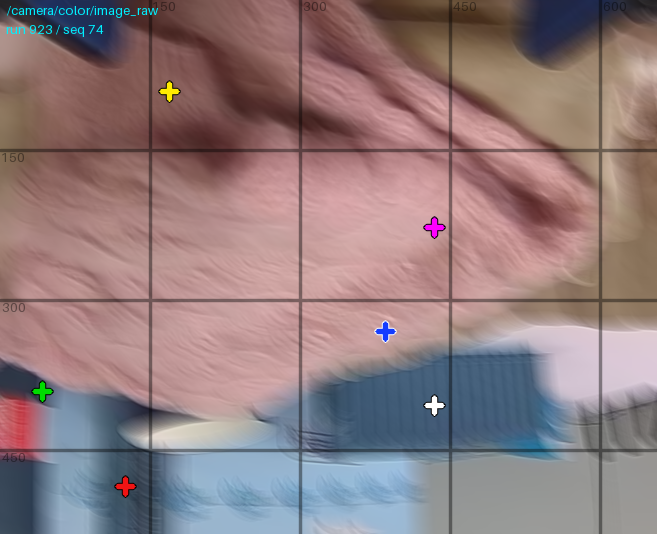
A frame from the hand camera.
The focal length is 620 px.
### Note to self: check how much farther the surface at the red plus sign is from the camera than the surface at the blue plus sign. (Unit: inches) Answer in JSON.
{"value_in": 13}

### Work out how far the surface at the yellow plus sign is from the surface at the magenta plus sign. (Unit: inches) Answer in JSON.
{"value_in": 3}

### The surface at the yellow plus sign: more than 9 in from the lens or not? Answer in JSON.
{"value": false}

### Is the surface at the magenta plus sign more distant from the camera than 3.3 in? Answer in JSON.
{"value": true}

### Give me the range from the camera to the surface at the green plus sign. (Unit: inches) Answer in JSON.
{"value_in": 15}

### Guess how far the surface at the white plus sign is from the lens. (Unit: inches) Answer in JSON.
{"value_in": 23}

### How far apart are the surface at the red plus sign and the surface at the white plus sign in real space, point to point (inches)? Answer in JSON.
{"value_in": 12}

